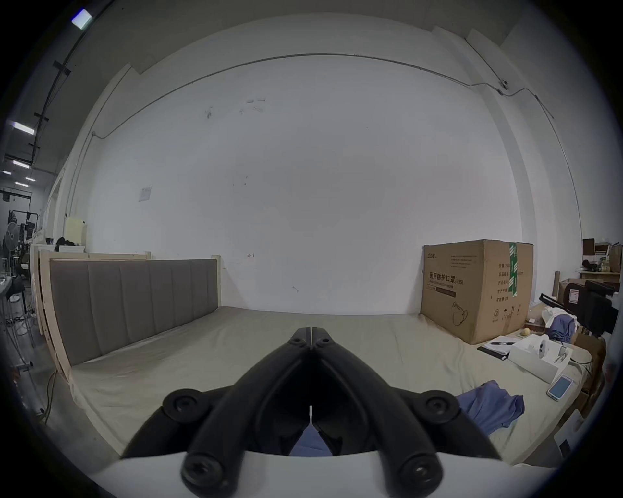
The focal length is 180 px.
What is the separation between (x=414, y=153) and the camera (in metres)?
1.21

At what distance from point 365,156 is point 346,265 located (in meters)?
0.83

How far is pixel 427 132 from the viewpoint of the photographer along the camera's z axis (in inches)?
47.38

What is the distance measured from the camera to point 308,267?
1250 millimetres

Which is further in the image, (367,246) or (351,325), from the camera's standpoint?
(367,246)

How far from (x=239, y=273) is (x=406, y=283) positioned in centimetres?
121.1

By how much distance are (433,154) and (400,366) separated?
156.1 cm

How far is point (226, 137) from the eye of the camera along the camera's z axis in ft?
4.38

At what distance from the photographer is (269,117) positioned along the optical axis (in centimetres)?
132.2

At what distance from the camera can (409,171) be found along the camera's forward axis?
3.979 ft

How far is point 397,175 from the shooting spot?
122.1 cm

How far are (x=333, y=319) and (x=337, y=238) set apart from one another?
1.764 feet

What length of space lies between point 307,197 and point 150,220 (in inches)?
60.85

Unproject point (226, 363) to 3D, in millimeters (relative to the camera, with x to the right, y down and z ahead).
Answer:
(-303, 406, 529)

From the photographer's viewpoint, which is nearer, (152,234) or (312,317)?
(312,317)

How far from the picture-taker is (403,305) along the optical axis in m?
1.19

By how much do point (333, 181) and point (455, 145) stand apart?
4.153 feet

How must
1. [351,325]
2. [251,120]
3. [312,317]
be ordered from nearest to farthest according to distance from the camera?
[351,325] < [312,317] < [251,120]

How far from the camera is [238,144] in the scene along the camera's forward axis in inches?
52.14

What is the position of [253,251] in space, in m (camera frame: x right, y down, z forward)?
(-0.421, 0.009, 1.283)

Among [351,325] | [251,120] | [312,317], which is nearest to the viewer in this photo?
[351,325]

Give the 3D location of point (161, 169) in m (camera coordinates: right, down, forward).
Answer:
(-1.527, -0.823, 1.347)
